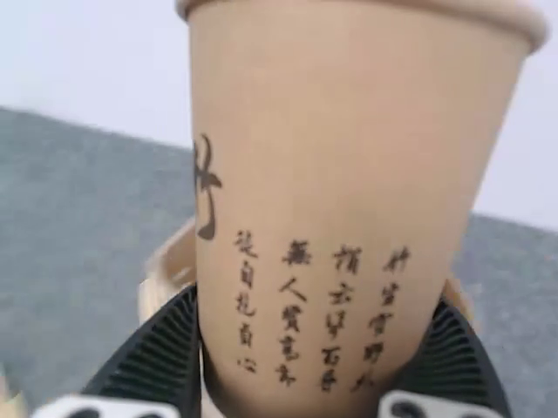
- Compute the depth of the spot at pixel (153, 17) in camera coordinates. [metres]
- Approx. 0.368 metres.
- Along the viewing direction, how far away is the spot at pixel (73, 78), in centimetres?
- Approx. 42.9 centimetres.
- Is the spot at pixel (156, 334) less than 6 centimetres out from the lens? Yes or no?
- No.
